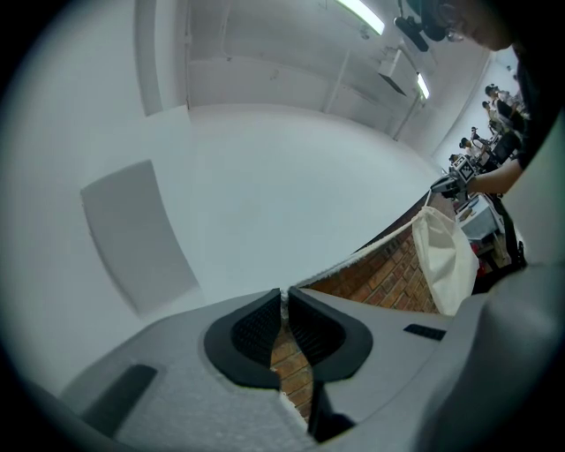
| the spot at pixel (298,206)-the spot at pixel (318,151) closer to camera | the spot at pixel (298,206) |
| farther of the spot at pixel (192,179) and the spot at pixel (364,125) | the spot at pixel (364,125) |
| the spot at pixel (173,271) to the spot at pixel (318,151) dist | 82.0 cm |
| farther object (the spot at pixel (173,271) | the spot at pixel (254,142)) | the spot at pixel (254,142) |
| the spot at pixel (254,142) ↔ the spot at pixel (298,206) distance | 45.3 cm |
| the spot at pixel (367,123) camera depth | 210.0 cm |
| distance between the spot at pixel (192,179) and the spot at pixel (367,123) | 333.5 cm |
